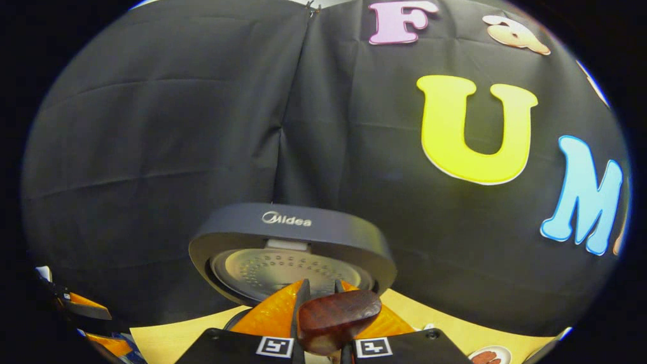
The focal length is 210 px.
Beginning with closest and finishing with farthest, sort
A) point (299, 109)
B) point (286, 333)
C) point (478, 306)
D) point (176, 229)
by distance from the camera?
point (286, 333)
point (478, 306)
point (176, 229)
point (299, 109)

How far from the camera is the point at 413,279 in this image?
481 mm

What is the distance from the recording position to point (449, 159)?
1.315ft

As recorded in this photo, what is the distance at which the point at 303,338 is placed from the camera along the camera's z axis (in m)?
0.056

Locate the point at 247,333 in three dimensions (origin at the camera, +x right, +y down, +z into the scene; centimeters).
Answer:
(-3.4, 7.4, 6.1)

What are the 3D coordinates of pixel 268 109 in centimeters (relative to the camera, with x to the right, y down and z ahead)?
(-20.7, -31.5, 71.1)

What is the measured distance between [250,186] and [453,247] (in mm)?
682

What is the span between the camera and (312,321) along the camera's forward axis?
0.185ft

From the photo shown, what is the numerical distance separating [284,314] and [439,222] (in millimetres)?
477

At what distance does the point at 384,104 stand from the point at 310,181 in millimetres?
389

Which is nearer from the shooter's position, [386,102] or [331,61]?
[386,102]

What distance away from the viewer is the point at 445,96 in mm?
388

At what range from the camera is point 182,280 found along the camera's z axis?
1.625ft

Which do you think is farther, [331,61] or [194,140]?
[331,61]

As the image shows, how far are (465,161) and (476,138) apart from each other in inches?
2.86

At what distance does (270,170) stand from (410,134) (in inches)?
20.38

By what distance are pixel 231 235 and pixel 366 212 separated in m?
0.506

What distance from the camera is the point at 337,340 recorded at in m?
0.057

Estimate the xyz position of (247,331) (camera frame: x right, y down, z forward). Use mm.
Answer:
(-34, 74, 63)

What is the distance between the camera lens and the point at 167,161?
18.81 inches

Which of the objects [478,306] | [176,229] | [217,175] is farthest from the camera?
[217,175]

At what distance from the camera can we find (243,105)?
637mm

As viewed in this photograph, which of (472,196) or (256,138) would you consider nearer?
(472,196)
